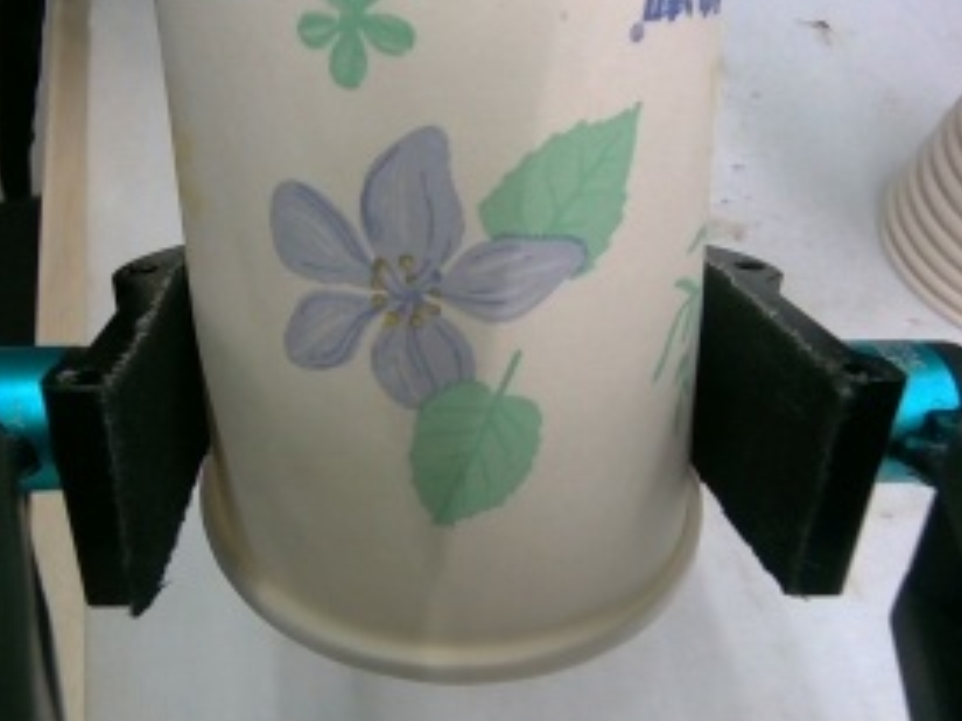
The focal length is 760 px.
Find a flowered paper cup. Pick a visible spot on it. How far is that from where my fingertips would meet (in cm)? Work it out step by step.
Where the fingertips would meet: at (437, 383), depth ~ 11.2 cm
Flowered paper cup: at (442, 78), depth ~ 6.7 cm
Ahead = object depth - fingertip depth = 6.7 - 11.2 = -4.5 cm
Right of the fingertips ~ -0.3 cm
Down from the fingertips ~ -2.9 cm
Total distance = sqrt(ahead**2 + right**2 + down**2) = sqrt((-4.5)**2 + (-0.3)**2 + (-2.9)**2) = 5.4 cm
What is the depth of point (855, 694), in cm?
15.5
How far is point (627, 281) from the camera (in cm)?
7.8
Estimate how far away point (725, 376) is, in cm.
9.5
